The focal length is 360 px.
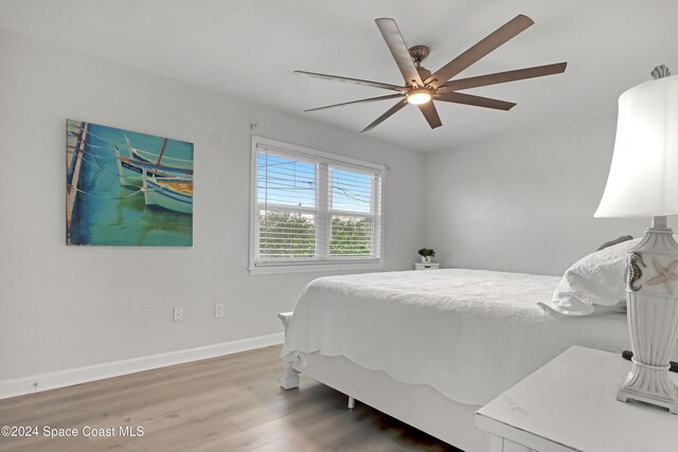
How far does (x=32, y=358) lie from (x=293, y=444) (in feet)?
6.16

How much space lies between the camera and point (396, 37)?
167cm

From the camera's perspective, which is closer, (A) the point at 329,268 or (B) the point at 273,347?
(B) the point at 273,347

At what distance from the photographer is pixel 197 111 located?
308 cm

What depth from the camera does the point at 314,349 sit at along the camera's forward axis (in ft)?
7.34

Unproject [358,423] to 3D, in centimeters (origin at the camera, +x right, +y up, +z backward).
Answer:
(11, -109, -197)

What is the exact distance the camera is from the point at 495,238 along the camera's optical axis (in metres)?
4.45

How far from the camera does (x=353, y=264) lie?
4.27 metres

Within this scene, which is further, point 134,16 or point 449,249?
point 449,249

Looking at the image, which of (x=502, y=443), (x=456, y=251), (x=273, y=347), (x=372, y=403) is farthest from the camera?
(x=456, y=251)

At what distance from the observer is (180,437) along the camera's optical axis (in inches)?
71.1

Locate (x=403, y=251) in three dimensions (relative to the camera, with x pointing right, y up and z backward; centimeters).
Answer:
(87, -35, -487)

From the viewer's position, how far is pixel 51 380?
2379 mm

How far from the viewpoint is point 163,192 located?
287cm

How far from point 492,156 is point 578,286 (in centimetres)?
354

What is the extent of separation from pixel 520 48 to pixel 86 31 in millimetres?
2797

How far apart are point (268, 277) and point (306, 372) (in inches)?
52.6

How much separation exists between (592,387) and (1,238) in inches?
121

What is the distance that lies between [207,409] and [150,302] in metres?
1.10

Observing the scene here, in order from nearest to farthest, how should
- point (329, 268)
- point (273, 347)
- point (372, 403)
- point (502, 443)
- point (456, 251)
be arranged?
point (502, 443) → point (372, 403) → point (273, 347) → point (329, 268) → point (456, 251)

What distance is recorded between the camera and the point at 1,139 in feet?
7.38

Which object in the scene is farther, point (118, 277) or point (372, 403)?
point (118, 277)

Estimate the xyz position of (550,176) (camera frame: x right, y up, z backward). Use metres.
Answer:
(2.36, 0.56, -3.99)
